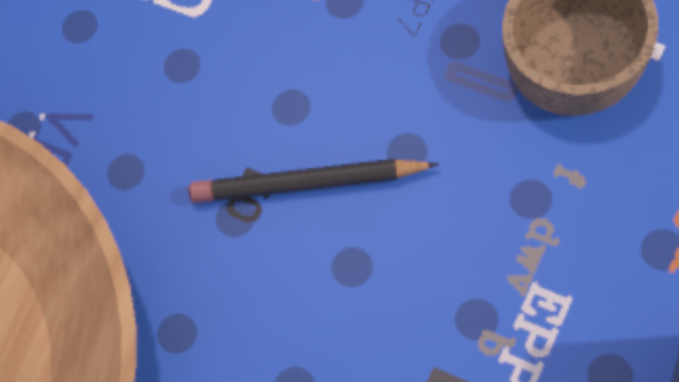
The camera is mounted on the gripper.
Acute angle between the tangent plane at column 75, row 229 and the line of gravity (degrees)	52
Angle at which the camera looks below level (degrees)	69
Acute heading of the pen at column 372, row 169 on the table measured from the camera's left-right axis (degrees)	4
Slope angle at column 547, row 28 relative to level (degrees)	0
